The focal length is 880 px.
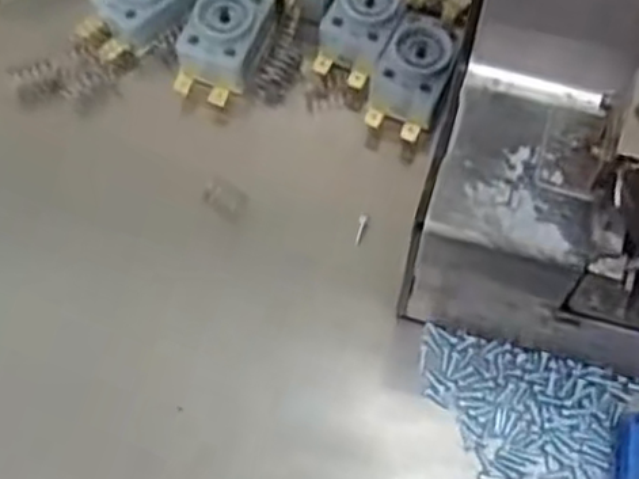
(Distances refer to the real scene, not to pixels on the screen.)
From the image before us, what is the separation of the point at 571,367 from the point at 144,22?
0.206m

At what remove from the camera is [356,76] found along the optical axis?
341mm

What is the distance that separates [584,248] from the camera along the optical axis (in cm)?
23.2

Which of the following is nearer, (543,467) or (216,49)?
(543,467)

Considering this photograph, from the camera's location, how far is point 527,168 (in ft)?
0.795

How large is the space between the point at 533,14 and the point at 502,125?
3.0 centimetres

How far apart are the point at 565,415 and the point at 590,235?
83 millimetres

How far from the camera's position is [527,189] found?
0.787 feet

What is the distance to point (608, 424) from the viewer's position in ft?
0.950

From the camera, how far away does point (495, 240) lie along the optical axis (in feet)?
0.769

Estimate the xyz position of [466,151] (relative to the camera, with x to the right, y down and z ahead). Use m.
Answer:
(0.041, -0.024, 0.246)

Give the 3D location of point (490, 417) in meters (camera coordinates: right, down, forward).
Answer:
(0.058, 0.060, 0.291)

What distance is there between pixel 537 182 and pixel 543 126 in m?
0.018

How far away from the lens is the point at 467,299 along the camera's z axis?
0.888ft

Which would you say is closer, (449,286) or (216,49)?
(449,286)

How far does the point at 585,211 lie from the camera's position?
0.237 metres

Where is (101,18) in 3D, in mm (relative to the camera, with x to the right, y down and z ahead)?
(-85, -85, 355)

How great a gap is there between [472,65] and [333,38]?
0.100 m

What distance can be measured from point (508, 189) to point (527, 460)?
100 millimetres

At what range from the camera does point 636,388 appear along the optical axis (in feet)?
0.968
